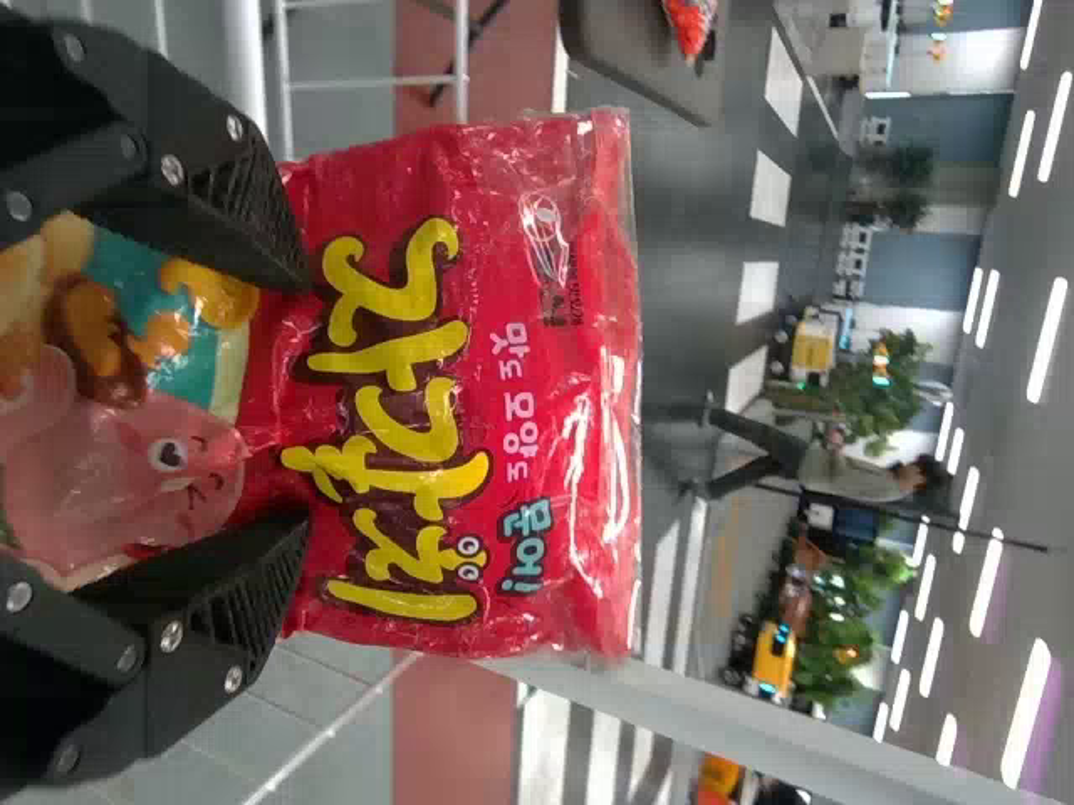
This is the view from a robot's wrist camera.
Query: Let me know the depth of the red snack bag at (x=442, y=398). Give it in centimetres. A rough figure will do. Answer in JSON.
Result: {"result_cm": 16}
Query: Find the true width of the red snack bag at (x=442, y=398). Give it in centimetres. A rough figure will do. Answer in JSON.
Result: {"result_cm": 10}
